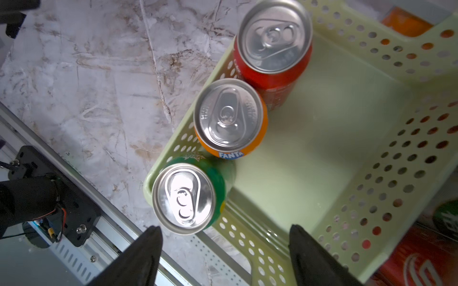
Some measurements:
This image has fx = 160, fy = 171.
<question>Can you tell me how I should move the hand, sideways, vertically and forward or back, to get to the cans at (229, 116) (cm)? Leave out the unit. Positive means right and down and forward.</question>
<answer>[0.2, -4.9, 5.7]</answer>
<question>tcp to the basket at (371, 173) along the approach axis, how far
Measure in cm. Leave out the unit.</question>
<answer>9.2</answer>
<question>Give me the side offset to the basket at (371, 173), measured from the fingertips. Measure in cm. Leave out the unit. Positive means right.</question>
<answer>16.9</answer>
